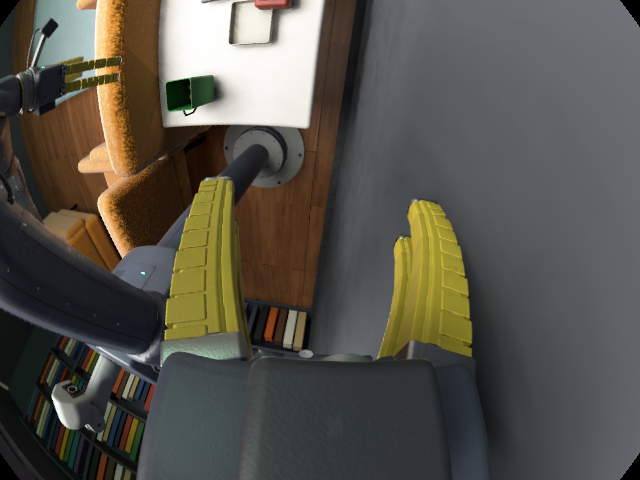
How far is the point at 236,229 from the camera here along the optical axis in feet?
0.460

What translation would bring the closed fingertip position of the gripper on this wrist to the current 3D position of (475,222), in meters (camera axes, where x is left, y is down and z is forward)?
(-0.072, 0.007, -0.054)

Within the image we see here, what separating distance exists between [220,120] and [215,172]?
1.010 m

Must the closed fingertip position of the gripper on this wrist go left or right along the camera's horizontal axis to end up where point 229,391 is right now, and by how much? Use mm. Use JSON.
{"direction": "left", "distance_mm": 22}

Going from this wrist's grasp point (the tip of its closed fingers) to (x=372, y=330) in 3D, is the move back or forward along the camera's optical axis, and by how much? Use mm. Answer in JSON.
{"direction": "forward", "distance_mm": 89}

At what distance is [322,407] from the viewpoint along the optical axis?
1.03 inches

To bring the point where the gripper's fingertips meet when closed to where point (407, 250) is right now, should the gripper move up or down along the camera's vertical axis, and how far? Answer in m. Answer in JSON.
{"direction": "down", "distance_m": 0.022}

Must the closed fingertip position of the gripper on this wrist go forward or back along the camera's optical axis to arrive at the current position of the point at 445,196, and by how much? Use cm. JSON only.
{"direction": "back", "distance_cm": 2.2}

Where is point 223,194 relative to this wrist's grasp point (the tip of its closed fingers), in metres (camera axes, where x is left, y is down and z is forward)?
(0.052, -0.008, -0.033)

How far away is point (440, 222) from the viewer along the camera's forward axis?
0.376 ft

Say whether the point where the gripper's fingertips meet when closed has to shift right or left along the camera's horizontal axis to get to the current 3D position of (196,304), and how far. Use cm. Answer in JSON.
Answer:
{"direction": "left", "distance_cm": 3.9}

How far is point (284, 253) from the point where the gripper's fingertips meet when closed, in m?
1.859

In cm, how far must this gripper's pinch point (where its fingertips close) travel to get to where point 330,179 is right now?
130.6

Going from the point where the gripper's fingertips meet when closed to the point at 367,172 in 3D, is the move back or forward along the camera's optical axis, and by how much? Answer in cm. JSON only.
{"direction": "forward", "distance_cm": 26.0}

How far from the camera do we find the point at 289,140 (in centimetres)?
129.6

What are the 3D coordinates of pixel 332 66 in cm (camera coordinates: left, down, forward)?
(-6.9, -95.5, 102.6)

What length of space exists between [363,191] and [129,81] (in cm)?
72.4

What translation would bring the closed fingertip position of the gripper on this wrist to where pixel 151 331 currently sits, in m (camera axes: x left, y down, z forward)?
(0.220, 0.134, 0.083)

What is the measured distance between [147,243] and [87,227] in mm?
1602

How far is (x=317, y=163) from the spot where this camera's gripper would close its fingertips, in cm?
136.8
